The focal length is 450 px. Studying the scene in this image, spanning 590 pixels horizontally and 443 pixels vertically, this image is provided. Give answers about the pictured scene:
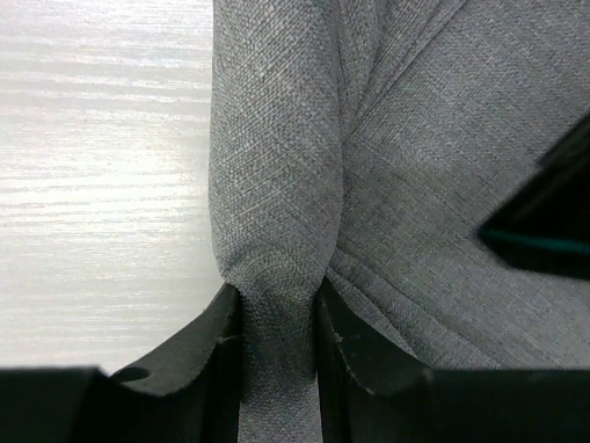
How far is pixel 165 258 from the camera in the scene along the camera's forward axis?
0.146 metres

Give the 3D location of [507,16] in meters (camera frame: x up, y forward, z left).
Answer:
(0.061, 0.136, -0.063)

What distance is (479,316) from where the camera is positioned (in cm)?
16.0

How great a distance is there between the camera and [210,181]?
0.133 metres

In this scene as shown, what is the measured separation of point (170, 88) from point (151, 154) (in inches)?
0.81

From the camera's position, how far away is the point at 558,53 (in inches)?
5.51

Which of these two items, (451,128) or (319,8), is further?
(451,128)

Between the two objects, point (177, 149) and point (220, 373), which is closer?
point (220, 373)

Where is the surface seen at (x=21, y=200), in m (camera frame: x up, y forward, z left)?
(0.007, 0.137, 0.084)

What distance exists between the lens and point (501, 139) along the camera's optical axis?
0.145 m

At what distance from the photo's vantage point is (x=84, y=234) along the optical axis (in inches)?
5.57

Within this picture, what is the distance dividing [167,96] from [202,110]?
0.011 m

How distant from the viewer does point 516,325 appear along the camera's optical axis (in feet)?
0.534

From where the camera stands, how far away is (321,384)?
12.0 centimetres

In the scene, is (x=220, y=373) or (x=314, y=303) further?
(x=314, y=303)

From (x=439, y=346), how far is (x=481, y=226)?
0.045 m

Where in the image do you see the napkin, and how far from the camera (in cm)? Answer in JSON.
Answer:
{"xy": [284, 176], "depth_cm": 12.3}
